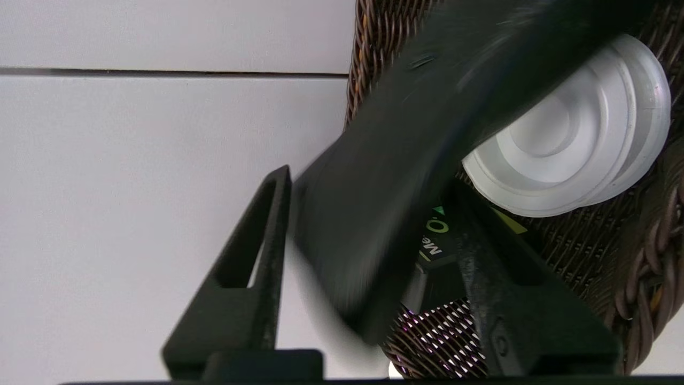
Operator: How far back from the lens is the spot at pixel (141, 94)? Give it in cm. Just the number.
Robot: 19.2
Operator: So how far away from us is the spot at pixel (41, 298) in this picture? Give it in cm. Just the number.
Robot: 21.6
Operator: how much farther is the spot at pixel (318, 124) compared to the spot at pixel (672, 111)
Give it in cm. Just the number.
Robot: 8.9
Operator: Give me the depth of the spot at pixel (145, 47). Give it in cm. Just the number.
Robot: 18.3
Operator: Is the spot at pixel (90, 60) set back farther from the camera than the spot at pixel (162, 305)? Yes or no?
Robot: No.
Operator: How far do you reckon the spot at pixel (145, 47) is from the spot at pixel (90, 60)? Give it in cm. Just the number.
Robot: 2.7
